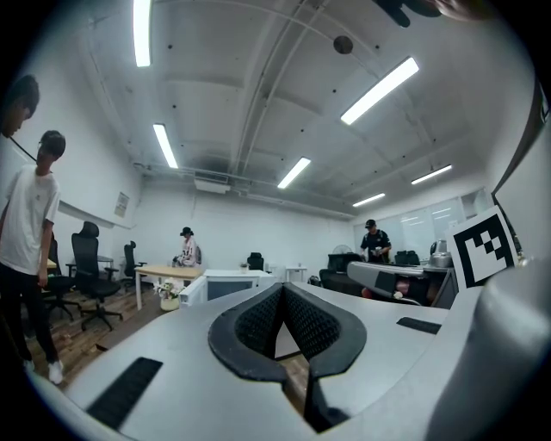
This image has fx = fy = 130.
Input: Which is more close to camera, point (378,119) or point (268,237)?
Output: Point (378,119)
Input: Which is more close to camera, point (290,125) or point (322,203)?
Output: Point (290,125)
Input: Which is more close to camera, point (172,285) or point (340,170)?
Output: Point (172,285)
Input: Measure how far point (378,119) and point (290,125) are from each other. Give it in meters.
Output: 1.93 m
